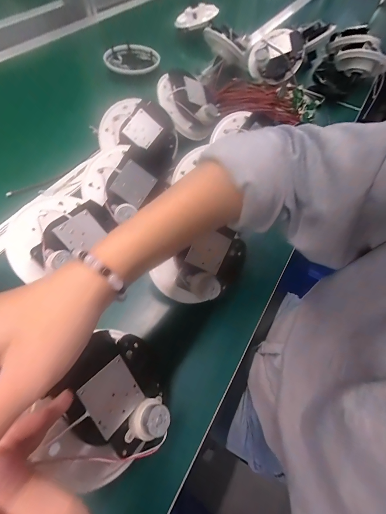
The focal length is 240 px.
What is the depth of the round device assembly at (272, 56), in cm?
59.1
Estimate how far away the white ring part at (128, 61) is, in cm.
60.9
